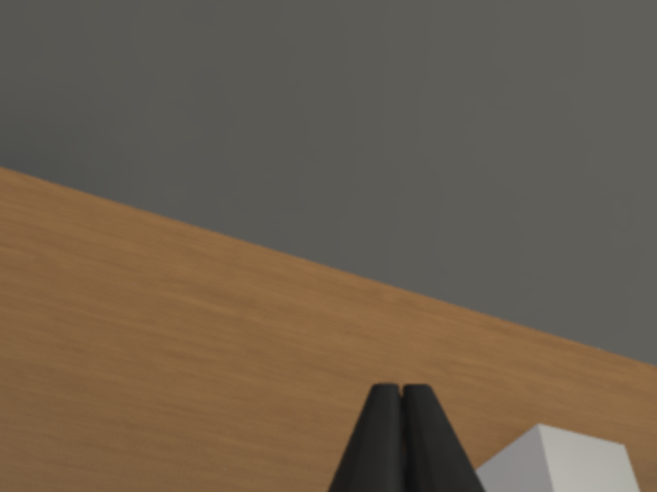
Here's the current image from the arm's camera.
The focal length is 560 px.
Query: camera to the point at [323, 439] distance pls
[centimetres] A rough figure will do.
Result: roughly 200 centimetres
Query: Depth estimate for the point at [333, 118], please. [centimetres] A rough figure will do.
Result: roughly 33 centimetres
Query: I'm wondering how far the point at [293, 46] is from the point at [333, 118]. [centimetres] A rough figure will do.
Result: roughly 5 centimetres
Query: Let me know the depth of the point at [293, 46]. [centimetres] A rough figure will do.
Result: roughly 30 centimetres
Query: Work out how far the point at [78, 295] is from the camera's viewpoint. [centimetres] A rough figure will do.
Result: roughly 152 centimetres
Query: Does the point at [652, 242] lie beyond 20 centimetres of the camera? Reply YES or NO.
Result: YES
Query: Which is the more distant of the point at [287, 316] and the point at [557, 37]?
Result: the point at [287, 316]
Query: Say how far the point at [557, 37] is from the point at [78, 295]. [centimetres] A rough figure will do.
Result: roughly 147 centimetres
